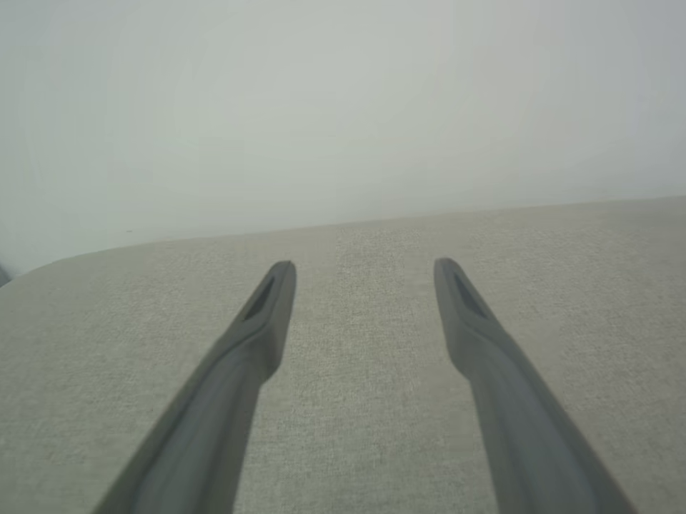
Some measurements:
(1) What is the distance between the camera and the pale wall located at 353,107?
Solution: It's about 0.519 m away.
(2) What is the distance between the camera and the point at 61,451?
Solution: It's about 0.212 m away.
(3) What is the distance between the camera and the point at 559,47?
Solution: It's about 0.458 m away.
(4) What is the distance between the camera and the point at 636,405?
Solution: It's about 0.178 m away.
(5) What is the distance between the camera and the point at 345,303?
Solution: It's about 0.286 m away.
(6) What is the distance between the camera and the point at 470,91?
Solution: It's about 0.496 m away.
